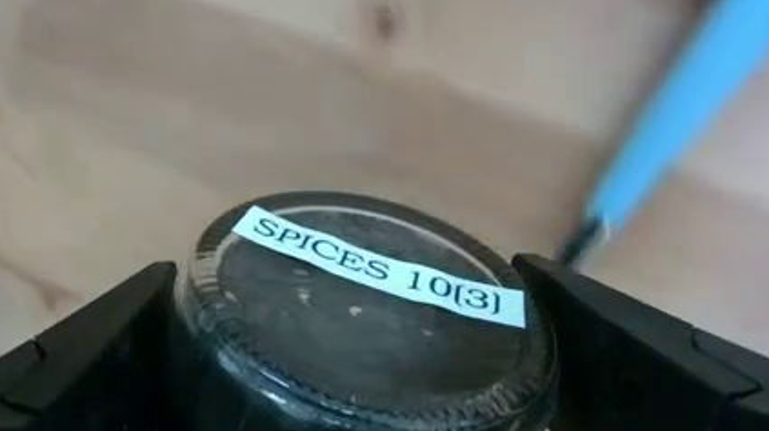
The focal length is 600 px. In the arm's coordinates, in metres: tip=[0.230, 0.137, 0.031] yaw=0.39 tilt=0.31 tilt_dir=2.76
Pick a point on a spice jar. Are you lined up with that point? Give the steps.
Spice jar: pixel (359, 331)
Going straight down, the gripper lands at: (357, 295)
Offset right in the picture ≈ 0.004 m
Offset up in the picture ≈ 0.005 m (measured in the arm's xy plane; from this camera angle, the point appears below the landing spot)
Picture right, in the arm's axes = (cos(yaw), sin(yaw)) = (cos(0.39), sin(0.39)) = (0.925, 0.380)
Picture up, in the arm's axes = (-sin(yaw), cos(yaw)) = (-0.380, 0.925)
Move = offset right × picture right + offset up × picture up = 0.004 × (0.925, 0.380) + 0.005 × (-0.380, 0.925) = (0.002, 0.006) m
Goal = tip + move = (0.230, 0.137) + (0.002, 0.006) = (0.232, 0.143) m
Distance to move = √(0.002² + 0.006²) = 0.006 m
Lined up (within 0.02 m)? 0.006 < 0.02, so yes
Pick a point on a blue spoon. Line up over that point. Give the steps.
Blue spoon: pixel (713, 59)
Going straight down, the gripper lands at: (357, 295)
Offset right in the picture ≈ 0.070 m
Offset up in the picture ≈ 0.045 m
Picture right, in the arm's axes = (cos(yaw), sin(yaw)) = (cos(0.39), sin(0.39)) = (0.925, 0.380)
Picture up, in the arm's axes = (-sin(yaw), cos(yaw)) = (-0.380, 0.925)
Move = offset right × picture right + offset up × picture up = 0.070 × (0.925, 0.380) + 0.045 × (-0.380, 0.925) = (0.048, 0.068) m
Goal = tip + move = (0.230, 0.137) + (0.048, 0.068) = (0.278, 0.205) m
Distance to move = √(0.048² + 0.068²) = 0.083 m
Lined up to begin with (within 0.02 m)? 0.083 ≥ 0.02, so no
